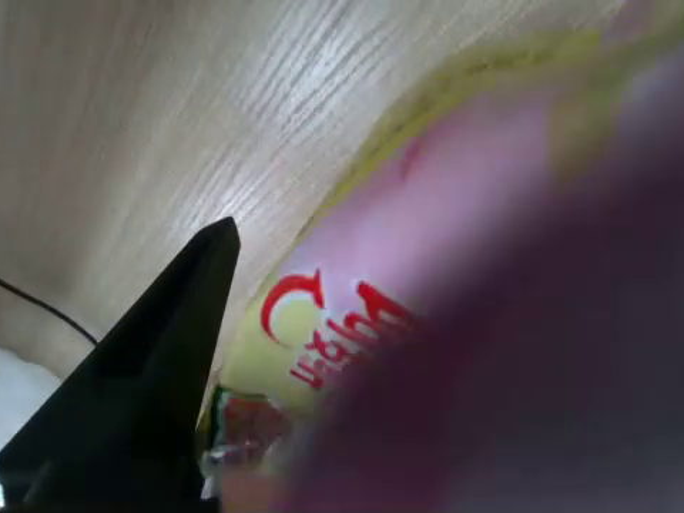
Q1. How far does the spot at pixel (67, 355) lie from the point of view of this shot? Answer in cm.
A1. About 46.7 centimetres from the camera.

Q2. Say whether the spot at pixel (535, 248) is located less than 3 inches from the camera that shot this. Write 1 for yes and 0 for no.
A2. 0

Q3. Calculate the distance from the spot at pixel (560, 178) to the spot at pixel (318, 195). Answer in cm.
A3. Estimated: 14.5 centimetres.

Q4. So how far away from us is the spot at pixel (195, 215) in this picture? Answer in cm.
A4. Looks like 28.2 centimetres.

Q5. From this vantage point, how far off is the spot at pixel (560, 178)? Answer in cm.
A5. The depth is 11.5 centimetres.

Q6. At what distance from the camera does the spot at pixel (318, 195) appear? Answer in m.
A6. It's 0.242 metres away.

